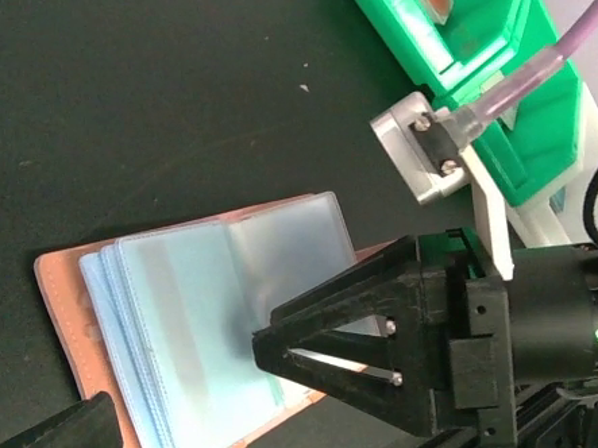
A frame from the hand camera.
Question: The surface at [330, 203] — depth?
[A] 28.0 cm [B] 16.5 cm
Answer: [A] 28.0 cm

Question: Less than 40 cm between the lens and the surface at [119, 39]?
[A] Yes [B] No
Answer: [A] Yes

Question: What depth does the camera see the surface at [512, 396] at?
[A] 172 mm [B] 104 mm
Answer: [A] 172 mm

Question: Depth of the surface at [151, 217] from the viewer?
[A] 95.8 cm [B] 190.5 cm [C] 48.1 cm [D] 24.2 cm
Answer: [D] 24.2 cm

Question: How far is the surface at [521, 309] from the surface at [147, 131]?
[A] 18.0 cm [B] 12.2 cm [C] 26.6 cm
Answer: [A] 18.0 cm

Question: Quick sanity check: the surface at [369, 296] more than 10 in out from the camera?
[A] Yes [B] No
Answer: [B] No

